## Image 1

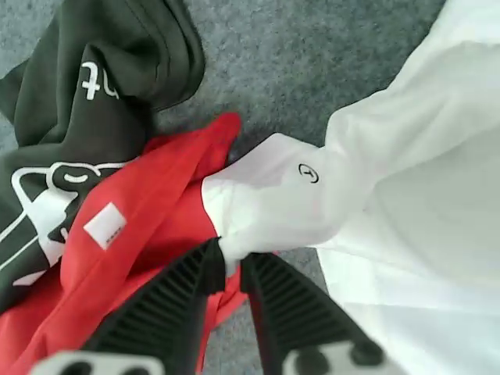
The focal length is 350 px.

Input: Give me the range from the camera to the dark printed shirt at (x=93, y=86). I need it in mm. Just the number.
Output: 174
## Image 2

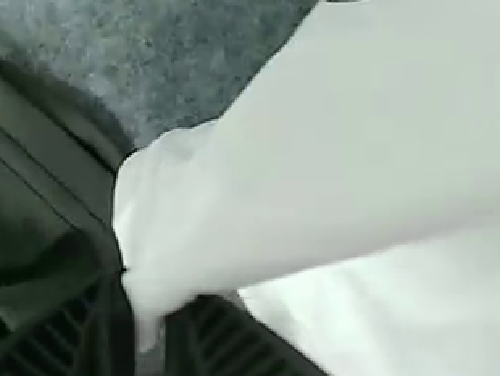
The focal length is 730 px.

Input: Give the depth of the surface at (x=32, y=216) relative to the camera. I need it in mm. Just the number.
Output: 195
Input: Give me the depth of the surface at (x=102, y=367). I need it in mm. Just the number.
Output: 113
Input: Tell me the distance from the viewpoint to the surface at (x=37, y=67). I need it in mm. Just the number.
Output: 208
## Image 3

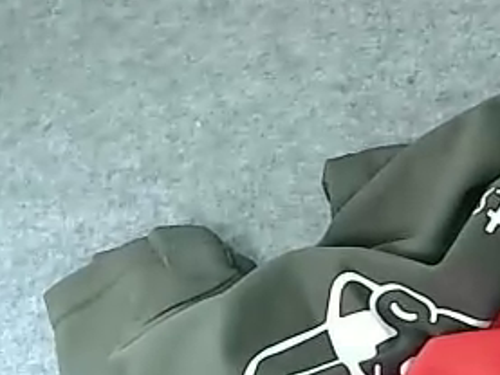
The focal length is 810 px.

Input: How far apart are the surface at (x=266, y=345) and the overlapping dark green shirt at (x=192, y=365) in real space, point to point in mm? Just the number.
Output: 30
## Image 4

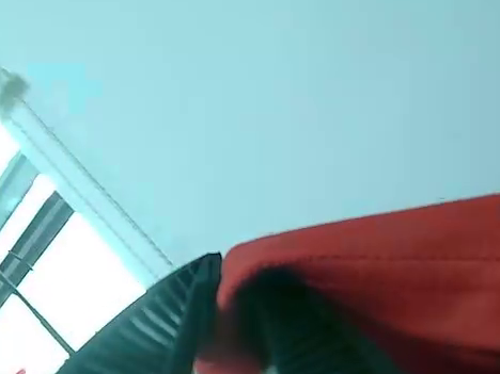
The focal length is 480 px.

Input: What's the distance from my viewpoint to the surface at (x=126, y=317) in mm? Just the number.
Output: 104
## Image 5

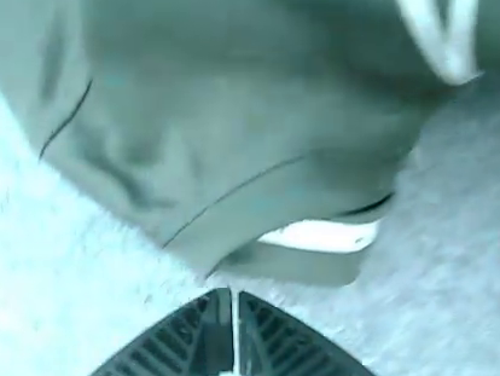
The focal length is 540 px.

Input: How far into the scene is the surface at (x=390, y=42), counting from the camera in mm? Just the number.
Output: 130
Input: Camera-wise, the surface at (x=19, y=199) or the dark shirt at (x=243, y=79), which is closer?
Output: dark shirt at (x=243, y=79)
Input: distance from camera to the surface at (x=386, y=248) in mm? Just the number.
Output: 199
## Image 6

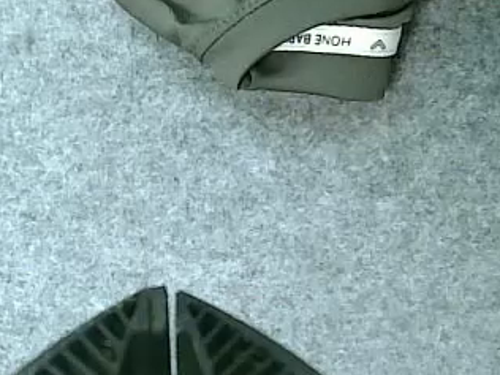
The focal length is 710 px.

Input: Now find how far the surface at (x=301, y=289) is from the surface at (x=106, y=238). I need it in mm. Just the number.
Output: 89
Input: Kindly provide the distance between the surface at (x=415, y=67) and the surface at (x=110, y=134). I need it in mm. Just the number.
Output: 131
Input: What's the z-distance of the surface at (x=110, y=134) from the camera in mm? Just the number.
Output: 310
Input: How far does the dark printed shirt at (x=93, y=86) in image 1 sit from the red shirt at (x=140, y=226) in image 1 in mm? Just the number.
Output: 74
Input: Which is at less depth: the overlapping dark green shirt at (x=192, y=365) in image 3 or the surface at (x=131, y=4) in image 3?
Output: overlapping dark green shirt at (x=192, y=365) in image 3
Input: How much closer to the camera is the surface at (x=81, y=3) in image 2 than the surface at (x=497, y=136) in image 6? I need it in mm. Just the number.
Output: 63
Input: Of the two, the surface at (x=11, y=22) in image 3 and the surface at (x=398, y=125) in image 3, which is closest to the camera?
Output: surface at (x=398, y=125) in image 3
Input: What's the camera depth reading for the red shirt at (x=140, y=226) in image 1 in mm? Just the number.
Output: 156
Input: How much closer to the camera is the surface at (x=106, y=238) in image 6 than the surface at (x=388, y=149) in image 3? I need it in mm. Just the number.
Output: 66
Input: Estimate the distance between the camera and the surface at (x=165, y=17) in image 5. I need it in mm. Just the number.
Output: 155
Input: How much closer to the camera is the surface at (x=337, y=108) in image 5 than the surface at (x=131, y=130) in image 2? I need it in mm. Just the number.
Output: 45
